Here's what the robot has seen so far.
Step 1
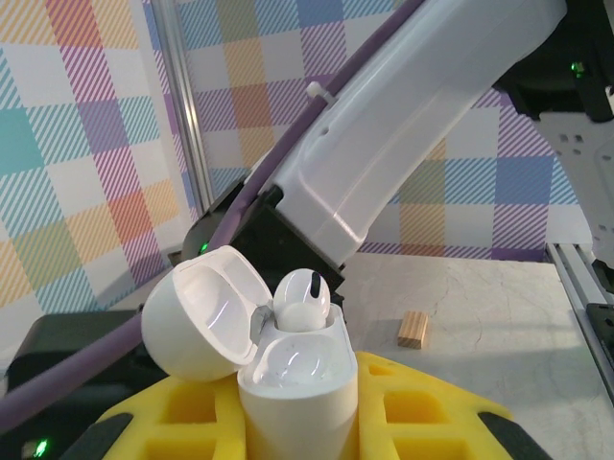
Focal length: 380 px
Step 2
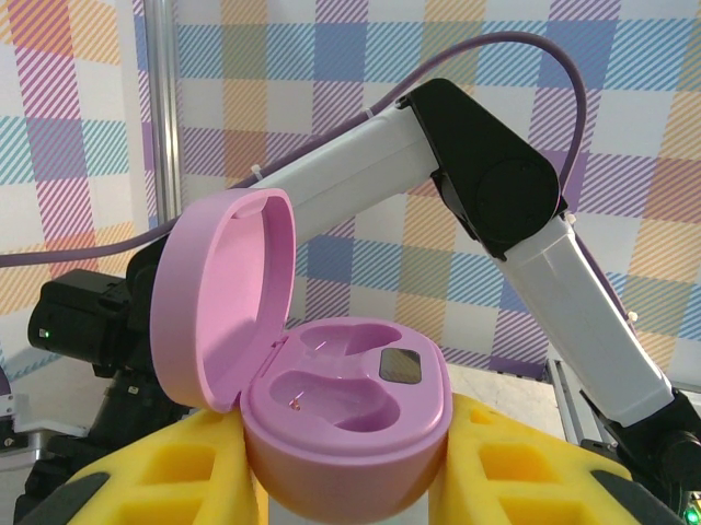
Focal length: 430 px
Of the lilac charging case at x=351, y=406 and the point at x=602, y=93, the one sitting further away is the point at x=602, y=93.
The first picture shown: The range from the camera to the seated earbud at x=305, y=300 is 8.6 cm.
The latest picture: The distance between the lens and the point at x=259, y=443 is 6.8 cm.
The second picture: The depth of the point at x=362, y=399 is 7.8 cm.
